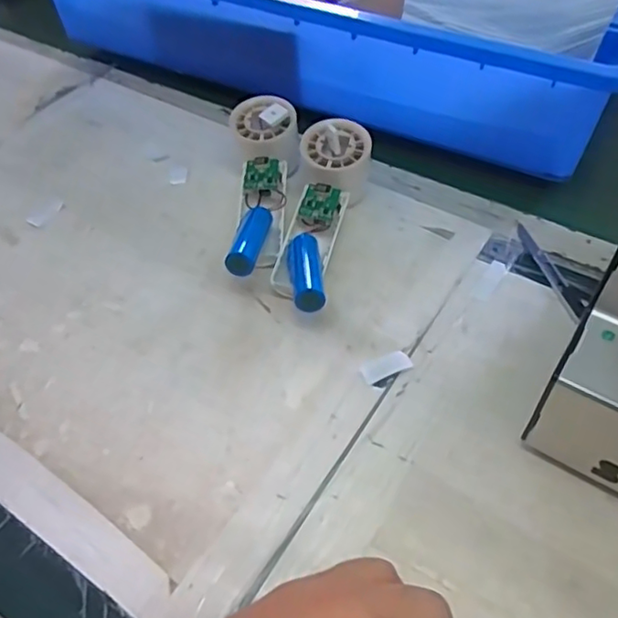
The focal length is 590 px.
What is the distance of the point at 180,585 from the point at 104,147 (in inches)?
16.31

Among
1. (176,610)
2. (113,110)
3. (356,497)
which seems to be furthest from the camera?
(113,110)

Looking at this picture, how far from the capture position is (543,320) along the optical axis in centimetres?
42.4

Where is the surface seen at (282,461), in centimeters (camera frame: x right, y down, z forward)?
(-1.6, 9.6, 37.3)

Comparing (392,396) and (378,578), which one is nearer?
(378,578)

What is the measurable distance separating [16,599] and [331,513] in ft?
0.599

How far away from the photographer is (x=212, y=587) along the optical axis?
32.7 cm

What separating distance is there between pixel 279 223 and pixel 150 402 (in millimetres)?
175

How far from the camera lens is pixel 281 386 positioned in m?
0.404

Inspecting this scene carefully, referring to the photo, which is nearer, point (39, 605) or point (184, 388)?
point (39, 605)

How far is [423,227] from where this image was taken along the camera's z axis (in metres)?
0.493

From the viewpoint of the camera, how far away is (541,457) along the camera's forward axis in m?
0.366

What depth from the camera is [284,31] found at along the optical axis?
0.530m

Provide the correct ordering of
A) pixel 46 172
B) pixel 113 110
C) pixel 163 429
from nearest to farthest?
pixel 163 429 → pixel 46 172 → pixel 113 110

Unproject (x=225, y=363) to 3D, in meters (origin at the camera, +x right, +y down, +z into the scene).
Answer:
(-0.059, 0.038, 0.419)

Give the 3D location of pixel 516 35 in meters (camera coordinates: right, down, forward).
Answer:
(0.229, -0.302, 0.656)

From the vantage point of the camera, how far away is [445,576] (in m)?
0.324

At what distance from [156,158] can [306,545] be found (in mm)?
382

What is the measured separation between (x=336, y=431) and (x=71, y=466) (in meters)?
0.170

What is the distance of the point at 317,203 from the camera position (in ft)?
1.538

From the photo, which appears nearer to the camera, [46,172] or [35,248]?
[35,248]

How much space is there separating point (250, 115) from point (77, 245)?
0.602 ft

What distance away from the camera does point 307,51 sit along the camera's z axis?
546 millimetres
